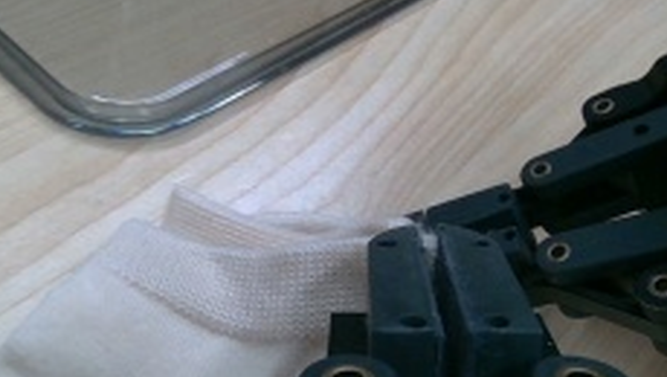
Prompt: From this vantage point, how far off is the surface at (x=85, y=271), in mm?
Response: About 151 mm from the camera.

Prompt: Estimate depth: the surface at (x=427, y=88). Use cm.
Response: It's 22.5 cm away.

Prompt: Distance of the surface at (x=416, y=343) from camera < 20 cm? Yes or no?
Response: yes

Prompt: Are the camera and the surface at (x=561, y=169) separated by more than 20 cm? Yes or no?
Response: no

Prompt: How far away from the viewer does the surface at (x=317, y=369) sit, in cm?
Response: Roughly 7.2 cm.

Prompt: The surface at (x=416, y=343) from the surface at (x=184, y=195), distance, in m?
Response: Somewhere around 0.107 m.

